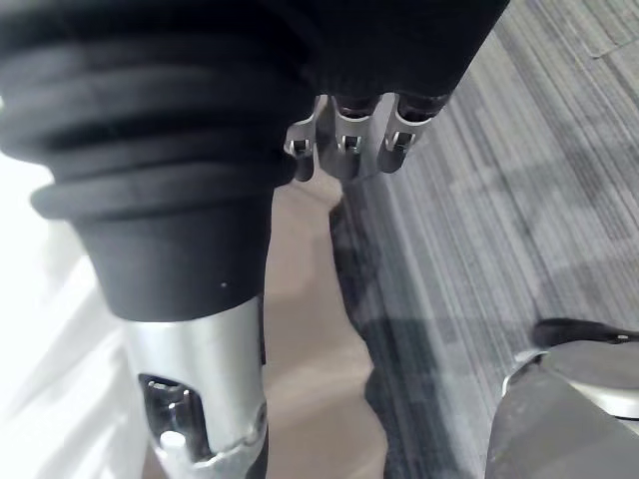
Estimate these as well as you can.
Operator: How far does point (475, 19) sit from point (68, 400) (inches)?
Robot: 10.2 in
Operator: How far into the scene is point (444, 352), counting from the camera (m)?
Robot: 0.615 m
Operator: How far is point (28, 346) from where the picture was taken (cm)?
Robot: 18.3 cm
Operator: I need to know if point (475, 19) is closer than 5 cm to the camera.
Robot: No
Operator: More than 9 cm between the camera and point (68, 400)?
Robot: Yes
